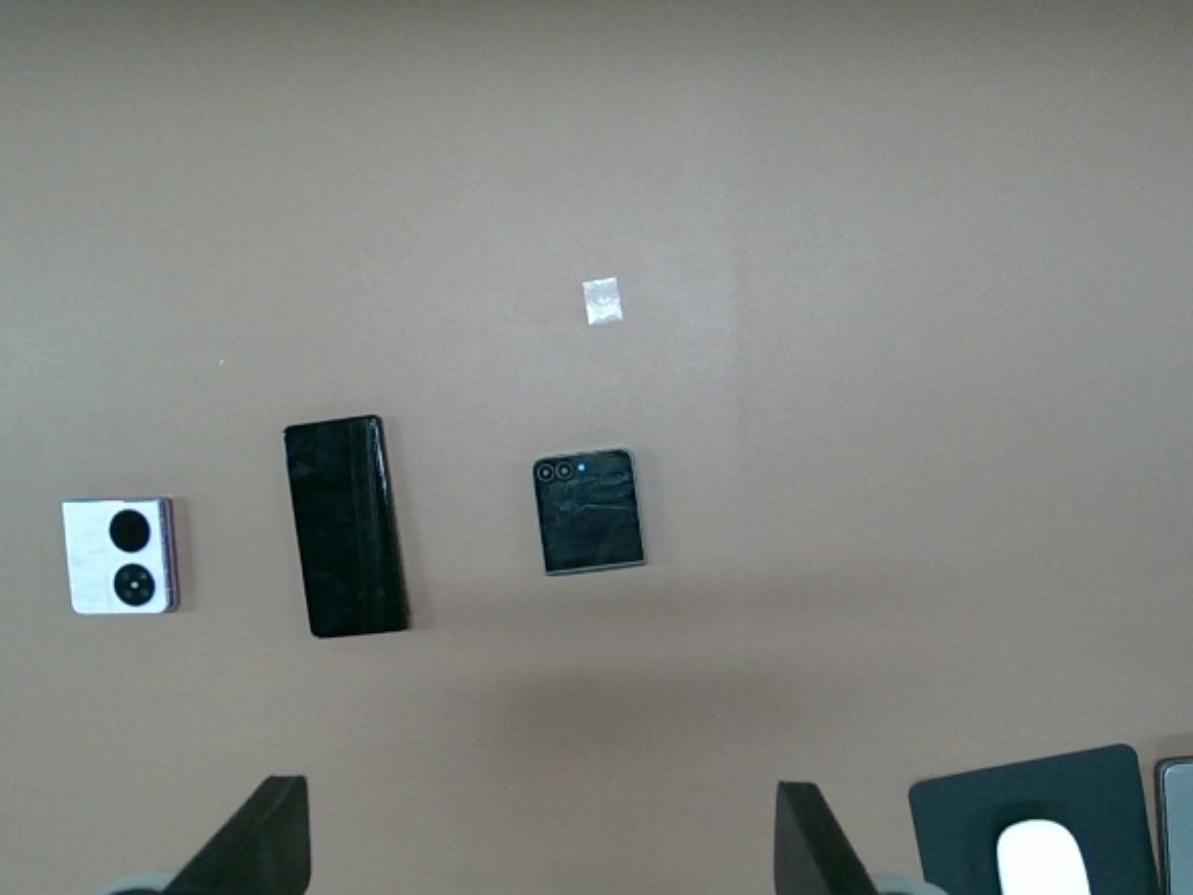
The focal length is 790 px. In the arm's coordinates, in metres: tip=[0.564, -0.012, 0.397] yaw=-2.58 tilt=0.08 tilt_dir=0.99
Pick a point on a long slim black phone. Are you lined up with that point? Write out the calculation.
Long slim black phone: at (340, 489)
Going straight down, the gripper lands at: (621, 519)
Error right in the image: about -0.200 m
Error up in the image: about 0.023 m
Image right, in the arm's axes = (cos(yaw), sin(yaw)) = (cos(-2.58), sin(-2.58)) = (-0.846, -0.533)
Image up, in the arm's axes = (-sin(yaw), cos(yaw)) = (0.533, -0.846)
Move = error right * image right + error up * image up = -0.200 * (-0.846, -0.533) + 0.023 * (0.533, -0.846) = (0.181, 0.087) m
New position = tip + move = (0.564, -0.012) + (0.181, 0.087) = (0.745, 0.075) m
Distance to move = sqrt(0.181^2 + 0.087^2) = 0.201 m
Lined up (within 0.02 m)? 0.201 >= 0.02, so no
